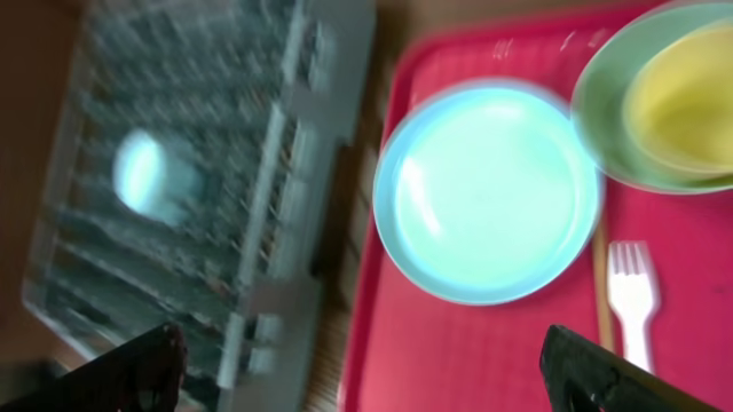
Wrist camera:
Which way should the camera turn, left or right, for the plate @ column 487, row 179 to still be visible after whatever is at the centre of the current view has left the frame?
A) left
B) right
Answer: B)
Which side should I shove the yellow cup from, right or left, so it slides out of the frame across the closer side edge?
A) left
B) right
Answer: A)
Relative to the yellow cup, does the gripper go away from or toward it when sliding slightly left in the camera's view?
A) away from
B) toward
Answer: A)
In a horizontally flipped, selfie-style version of this photo, is the plate @ column 487, row 179 on the left or right?
A) right
B) left
Answer: B)
